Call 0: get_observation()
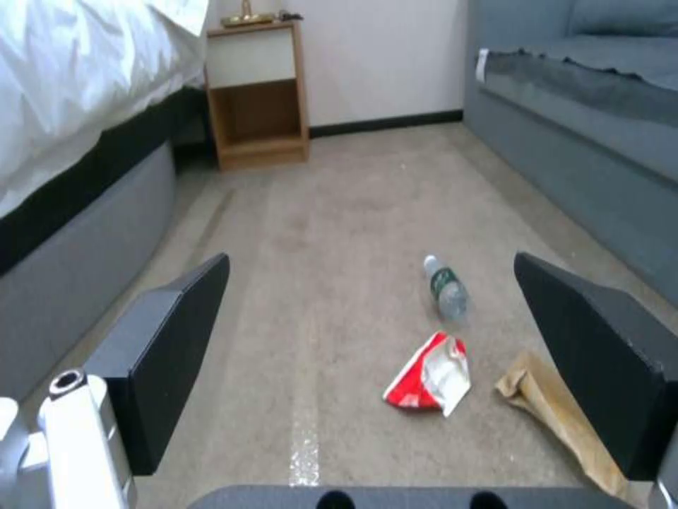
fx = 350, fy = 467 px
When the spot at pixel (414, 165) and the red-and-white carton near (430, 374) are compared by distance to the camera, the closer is the red-and-white carton near (430, 374).
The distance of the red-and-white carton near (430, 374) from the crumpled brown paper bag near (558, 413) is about 17.9 centimetres.
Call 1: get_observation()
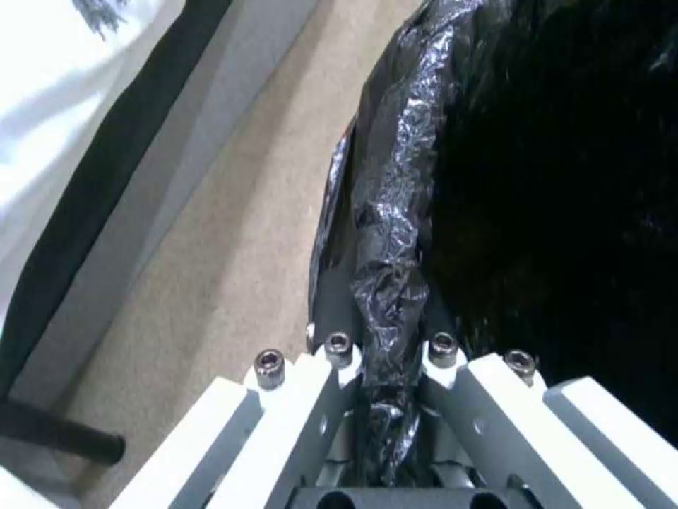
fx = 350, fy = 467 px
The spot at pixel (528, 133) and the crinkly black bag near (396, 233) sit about 12.1 centimetres from each other.
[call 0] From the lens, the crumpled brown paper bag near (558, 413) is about 48.8 centimetres away.
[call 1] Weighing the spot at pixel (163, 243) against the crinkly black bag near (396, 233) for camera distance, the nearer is the crinkly black bag near (396, 233).
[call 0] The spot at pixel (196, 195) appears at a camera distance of 137.3 centimetres.
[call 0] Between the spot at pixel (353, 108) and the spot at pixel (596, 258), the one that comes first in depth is the spot at pixel (596, 258).
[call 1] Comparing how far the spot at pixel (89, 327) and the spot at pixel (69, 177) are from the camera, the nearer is the spot at pixel (69, 177).
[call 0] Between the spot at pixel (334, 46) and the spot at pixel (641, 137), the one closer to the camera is the spot at pixel (641, 137).
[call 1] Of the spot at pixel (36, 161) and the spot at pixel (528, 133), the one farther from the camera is the spot at pixel (36, 161).
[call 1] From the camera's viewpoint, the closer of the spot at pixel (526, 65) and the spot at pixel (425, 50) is the spot at pixel (425, 50).
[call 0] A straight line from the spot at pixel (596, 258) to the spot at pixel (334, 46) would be 135.3 centimetres long.
